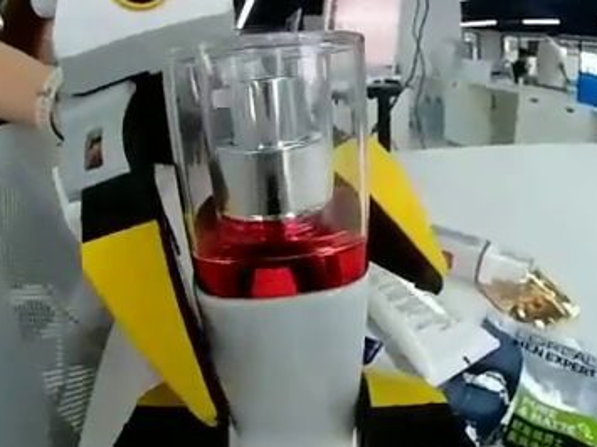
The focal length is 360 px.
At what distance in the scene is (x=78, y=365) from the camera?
0.658 ft

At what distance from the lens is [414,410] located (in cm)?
7.8

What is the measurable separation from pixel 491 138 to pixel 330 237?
397.9 centimetres

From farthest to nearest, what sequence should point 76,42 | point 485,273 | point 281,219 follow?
point 485,273, point 76,42, point 281,219

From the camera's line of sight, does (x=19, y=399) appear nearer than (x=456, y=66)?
Yes

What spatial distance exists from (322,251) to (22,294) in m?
0.245

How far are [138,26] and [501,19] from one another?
563.6 cm

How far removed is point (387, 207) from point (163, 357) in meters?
0.066

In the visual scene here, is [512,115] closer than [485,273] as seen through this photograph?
No

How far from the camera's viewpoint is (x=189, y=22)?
123 millimetres

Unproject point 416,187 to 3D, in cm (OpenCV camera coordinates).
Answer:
(15.8, -4.8, 45.9)

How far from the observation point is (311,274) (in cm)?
6.9

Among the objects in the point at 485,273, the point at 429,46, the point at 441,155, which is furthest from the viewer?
the point at 429,46

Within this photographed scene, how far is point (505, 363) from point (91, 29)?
0.265m

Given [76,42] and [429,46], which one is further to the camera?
[429,46]

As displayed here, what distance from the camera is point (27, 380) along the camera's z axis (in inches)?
6.50

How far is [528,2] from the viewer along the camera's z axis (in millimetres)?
3610

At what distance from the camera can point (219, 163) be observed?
65 mm

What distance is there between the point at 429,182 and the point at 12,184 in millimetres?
488

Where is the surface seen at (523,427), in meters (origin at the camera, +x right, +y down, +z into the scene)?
(0.115, 0.104, 0.132)

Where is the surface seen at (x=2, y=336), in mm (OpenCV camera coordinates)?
(-196, 77, 167)

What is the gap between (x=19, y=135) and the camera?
0.228 m

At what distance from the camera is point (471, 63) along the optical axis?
306.9 cm
